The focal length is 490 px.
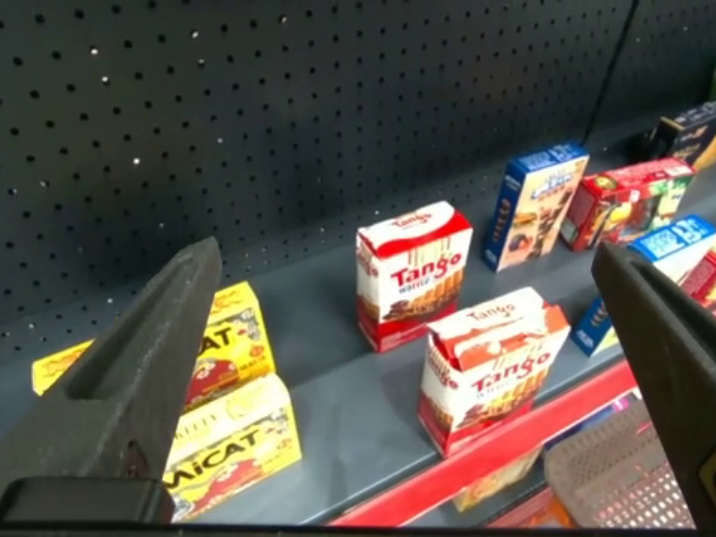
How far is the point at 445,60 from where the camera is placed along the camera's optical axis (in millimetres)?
496

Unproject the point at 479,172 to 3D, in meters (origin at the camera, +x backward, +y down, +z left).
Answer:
(-0.629, -0.126, -0.159)

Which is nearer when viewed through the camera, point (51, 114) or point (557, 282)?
point (51, 114)

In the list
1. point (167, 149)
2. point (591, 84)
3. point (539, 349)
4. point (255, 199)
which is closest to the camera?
point (539, 349)

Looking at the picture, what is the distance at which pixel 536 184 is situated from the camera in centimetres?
48.4

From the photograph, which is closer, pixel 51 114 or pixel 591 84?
pixel 51 114

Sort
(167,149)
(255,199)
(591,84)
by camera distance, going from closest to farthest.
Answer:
(167,149) < (255,199) < (591,84)

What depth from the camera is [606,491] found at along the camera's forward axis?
53.2 cm

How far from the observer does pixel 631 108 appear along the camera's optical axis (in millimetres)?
693

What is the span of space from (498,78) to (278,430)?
440mm

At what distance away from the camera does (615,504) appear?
53.2cm

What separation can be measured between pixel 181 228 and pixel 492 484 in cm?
59.0

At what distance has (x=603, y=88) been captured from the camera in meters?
0.64

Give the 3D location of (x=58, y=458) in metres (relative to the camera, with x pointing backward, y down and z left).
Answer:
(-0.067, 0.026, 0.041)

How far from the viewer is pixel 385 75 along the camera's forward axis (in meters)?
0.48

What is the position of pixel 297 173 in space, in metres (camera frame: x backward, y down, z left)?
(-0.505, -0.099, 0.063)

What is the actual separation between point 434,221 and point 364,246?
2.73 inches

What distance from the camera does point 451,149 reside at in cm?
57.9

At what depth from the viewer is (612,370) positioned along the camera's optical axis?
485mm

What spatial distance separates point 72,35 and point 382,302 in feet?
1.02

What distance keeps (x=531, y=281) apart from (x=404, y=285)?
0.21 metres

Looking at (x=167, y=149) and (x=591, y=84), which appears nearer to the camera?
(x=167, y=149)

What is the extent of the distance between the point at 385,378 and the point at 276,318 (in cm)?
13.7
